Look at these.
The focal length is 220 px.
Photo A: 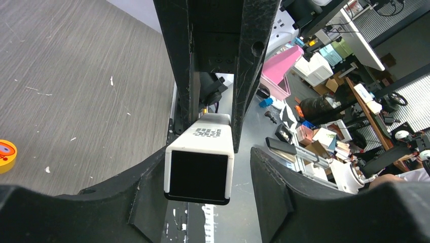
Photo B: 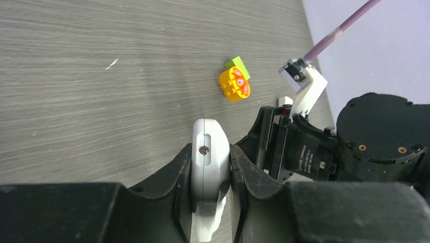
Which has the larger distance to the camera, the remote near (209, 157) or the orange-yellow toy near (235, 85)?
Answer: the orange-yellow toy
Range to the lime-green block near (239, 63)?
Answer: 1.4 ft
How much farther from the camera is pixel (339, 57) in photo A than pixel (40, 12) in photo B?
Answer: 13.1 ft
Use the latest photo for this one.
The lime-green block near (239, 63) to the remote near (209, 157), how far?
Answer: 1.2 ft
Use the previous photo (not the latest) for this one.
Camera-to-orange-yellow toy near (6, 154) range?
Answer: 1.0 ft
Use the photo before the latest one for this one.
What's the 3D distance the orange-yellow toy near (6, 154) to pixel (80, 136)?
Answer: 0.4 ft
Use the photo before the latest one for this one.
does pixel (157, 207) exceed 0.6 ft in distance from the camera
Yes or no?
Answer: no
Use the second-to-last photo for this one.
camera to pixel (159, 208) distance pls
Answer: 0.4 ft
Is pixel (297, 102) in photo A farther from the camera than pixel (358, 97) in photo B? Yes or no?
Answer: yes
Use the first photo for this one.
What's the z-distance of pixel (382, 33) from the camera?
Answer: 12.8 ft
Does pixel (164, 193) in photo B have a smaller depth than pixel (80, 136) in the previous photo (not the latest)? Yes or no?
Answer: yes
